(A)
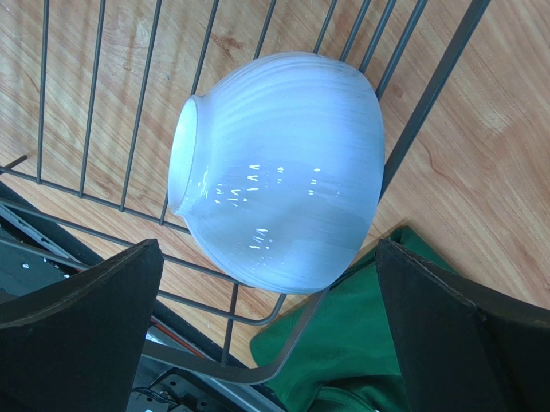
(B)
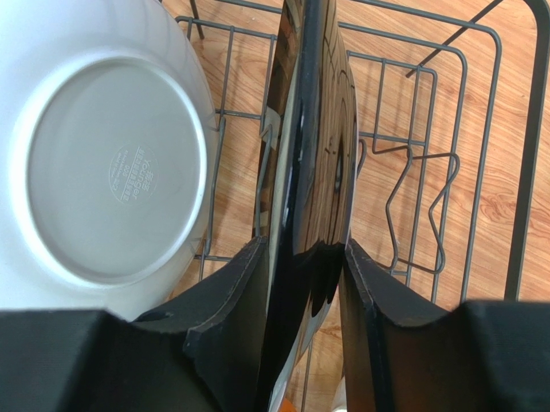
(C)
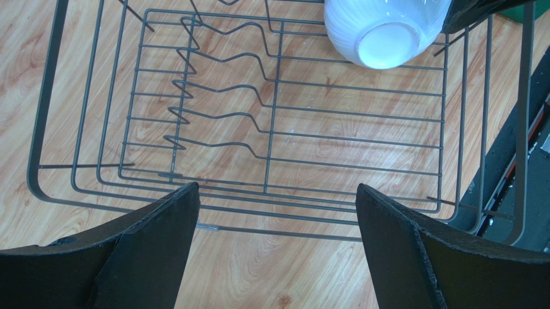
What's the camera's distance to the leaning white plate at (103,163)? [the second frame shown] 17.3 centimeters.
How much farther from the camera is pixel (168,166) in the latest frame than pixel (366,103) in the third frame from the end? 20.1 centimeters.
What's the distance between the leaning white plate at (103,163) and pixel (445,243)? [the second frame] 28.3 centimeters.
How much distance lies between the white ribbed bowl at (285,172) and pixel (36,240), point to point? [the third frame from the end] 28.4 centimeters.
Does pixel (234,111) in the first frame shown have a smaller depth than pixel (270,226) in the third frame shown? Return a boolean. True
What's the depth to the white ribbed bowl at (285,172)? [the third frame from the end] 13.5 centimeters.
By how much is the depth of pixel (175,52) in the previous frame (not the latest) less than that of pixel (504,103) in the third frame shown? 12.2 centimeters.
